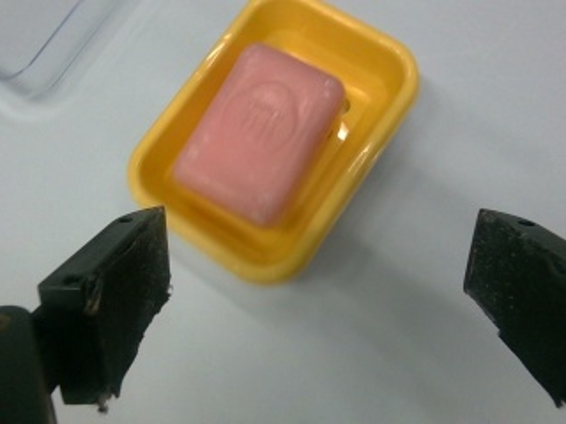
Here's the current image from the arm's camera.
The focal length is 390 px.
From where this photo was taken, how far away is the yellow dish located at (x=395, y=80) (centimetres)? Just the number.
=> 17.9
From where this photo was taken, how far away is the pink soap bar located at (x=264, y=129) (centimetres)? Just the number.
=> 16.4
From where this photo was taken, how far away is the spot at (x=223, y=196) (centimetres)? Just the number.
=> 16.3
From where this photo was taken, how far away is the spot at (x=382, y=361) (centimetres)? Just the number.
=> 18.2
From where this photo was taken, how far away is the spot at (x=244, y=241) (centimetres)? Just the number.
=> 17.6
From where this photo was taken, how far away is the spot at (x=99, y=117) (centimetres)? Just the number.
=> 21.7
